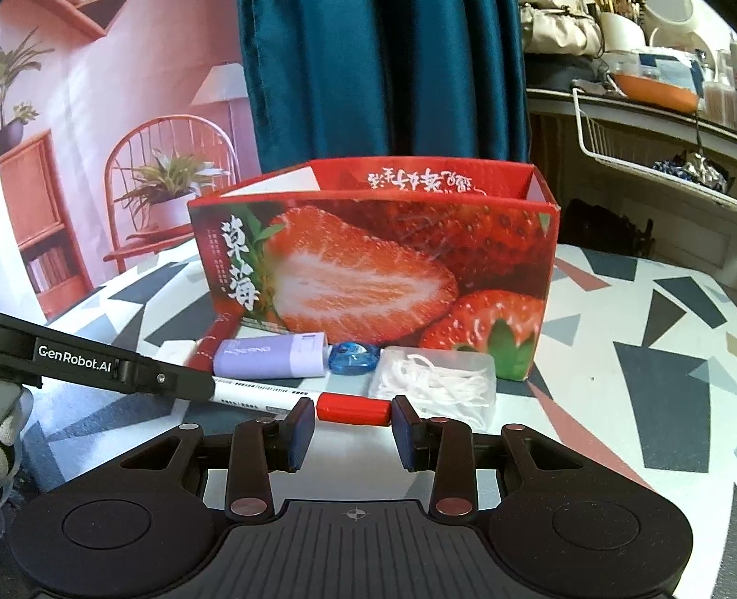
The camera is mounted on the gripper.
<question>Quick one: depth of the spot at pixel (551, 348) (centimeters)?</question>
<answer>26.5 cm.</answer>
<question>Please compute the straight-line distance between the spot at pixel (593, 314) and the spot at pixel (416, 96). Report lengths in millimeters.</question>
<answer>The distance is about 406 mm.</answer>
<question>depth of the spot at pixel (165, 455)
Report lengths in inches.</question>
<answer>2.8 in from the camera.</answer>
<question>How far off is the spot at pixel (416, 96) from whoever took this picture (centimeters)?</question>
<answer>The spot at pixel (416, 96) sits about 48.3 cm away.</answer>
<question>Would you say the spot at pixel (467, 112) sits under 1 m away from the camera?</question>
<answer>yes</answer>
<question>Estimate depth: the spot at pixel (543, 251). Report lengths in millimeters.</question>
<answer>Its depth is about 186 mm.</answer>
